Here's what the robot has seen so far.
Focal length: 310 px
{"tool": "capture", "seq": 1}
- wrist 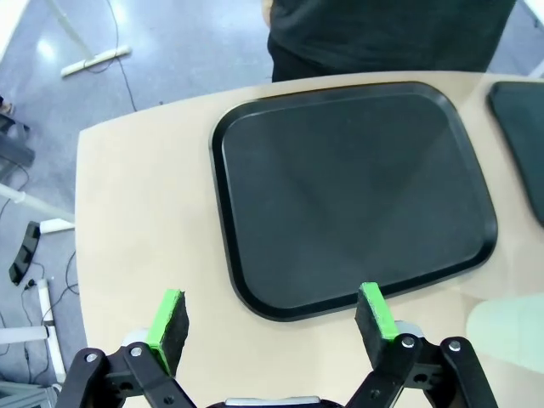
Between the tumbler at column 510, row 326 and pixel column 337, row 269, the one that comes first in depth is the tumbler at column 510, row 326.
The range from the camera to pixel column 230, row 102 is 391 millimetres.
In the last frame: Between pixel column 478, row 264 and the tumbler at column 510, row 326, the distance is 107 millimetres.
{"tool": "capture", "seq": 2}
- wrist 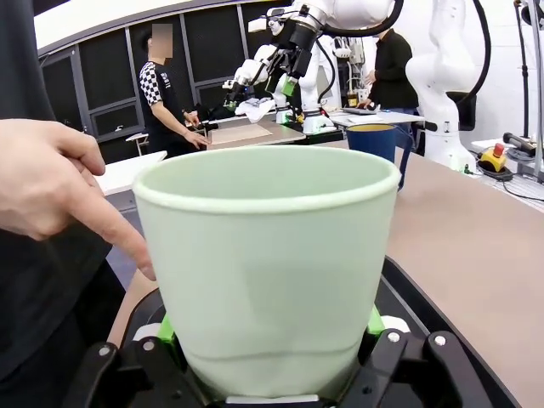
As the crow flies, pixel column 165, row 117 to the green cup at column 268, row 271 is 2158 millimetres.
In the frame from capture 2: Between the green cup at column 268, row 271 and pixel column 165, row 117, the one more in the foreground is the green cup at column 268, row 271.
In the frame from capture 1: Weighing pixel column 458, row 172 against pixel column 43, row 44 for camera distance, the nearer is pixel column 458, row 172.
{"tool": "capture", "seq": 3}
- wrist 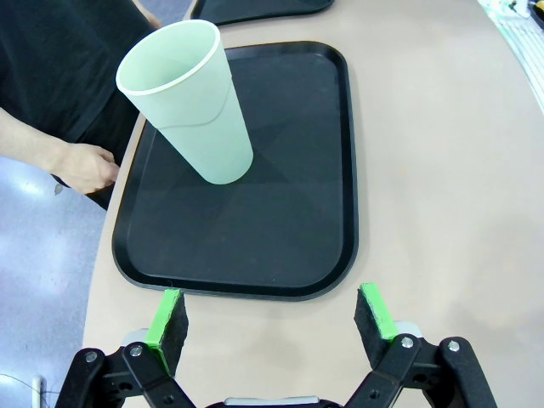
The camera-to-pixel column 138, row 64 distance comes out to 221 millimetres.
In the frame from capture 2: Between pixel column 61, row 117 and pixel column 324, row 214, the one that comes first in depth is pixel column 324, row 214.
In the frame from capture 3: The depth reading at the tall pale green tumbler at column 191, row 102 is 208 millimetres.
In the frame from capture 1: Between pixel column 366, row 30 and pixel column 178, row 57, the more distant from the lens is pixel column 178, row 57.
